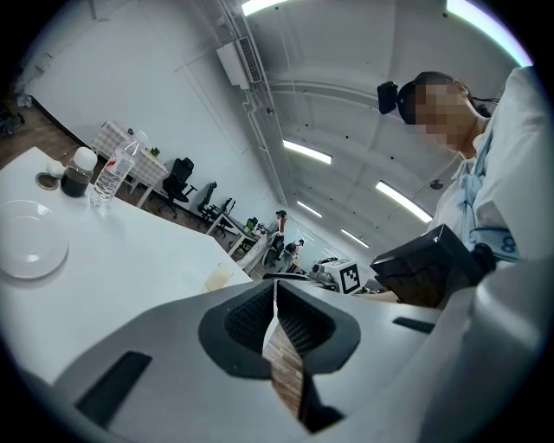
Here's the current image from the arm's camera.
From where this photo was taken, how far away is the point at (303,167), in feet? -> It's about 14.8 ft away.
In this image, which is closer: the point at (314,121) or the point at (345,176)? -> That would be the point at (314,121).
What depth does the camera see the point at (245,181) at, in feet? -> Its depth is about 13.4 ft.
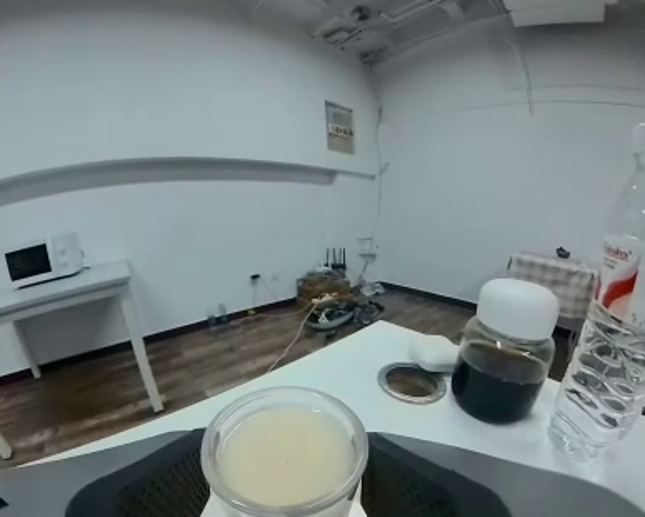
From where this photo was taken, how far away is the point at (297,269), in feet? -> It's about 8.8 ft away.
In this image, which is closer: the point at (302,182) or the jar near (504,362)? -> That would be the jar near (504,362).
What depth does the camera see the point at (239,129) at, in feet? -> Its depth is about 6.6 ft.
